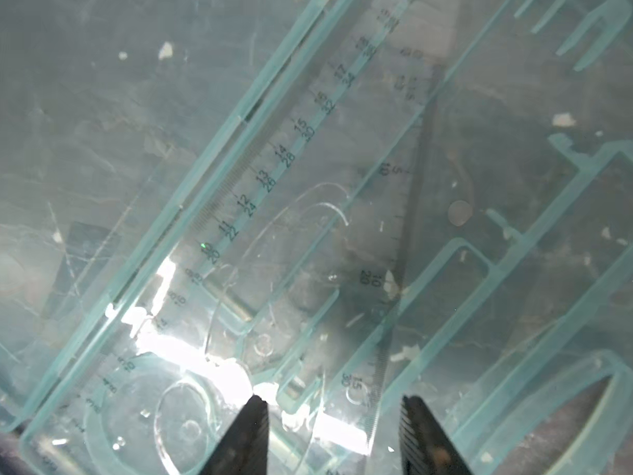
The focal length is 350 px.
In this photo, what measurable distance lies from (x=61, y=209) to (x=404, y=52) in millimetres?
136

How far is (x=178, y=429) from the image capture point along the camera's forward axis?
14.3 centimetres

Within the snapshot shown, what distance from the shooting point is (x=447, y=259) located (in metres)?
0.12

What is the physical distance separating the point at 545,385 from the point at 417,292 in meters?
0.05

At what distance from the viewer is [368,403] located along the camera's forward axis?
13.0 cm

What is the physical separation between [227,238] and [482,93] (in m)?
0.10

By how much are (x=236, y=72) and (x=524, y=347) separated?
5.26 inches

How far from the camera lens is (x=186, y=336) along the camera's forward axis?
13.7cm

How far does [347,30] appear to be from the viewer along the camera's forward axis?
0.11 meters

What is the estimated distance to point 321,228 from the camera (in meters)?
0.12

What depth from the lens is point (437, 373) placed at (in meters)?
0.12

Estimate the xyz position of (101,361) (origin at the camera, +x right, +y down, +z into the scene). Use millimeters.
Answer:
(-83, 44, 144)

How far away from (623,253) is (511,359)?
0.05 metres

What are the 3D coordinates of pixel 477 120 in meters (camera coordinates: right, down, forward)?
(0.054, -0.036, 0.110)

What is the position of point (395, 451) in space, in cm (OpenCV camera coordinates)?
(2.9, 7.2, 13.1)

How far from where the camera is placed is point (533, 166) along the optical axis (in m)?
0.11

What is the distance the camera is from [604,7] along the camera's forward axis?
100 millimetres

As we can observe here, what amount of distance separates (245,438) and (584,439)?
0.388ft

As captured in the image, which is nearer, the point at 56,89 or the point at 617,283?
the point at 617,283
